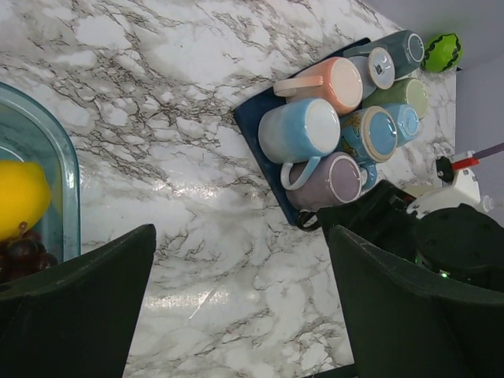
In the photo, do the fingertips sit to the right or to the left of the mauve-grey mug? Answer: left
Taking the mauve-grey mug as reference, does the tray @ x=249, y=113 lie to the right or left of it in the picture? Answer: left
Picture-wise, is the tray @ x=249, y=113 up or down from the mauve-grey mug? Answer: up
